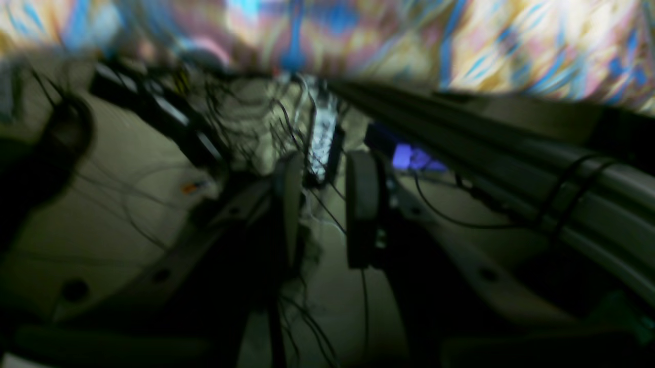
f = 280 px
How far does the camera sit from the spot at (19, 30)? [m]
0.106 m
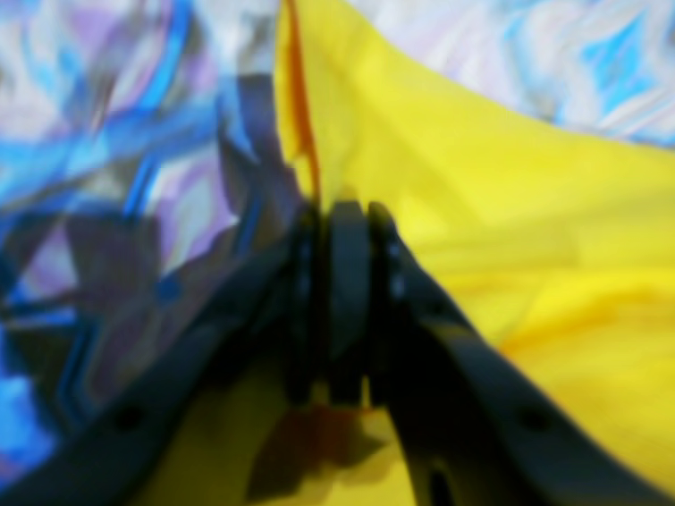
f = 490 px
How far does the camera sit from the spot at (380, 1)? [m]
0.165 m
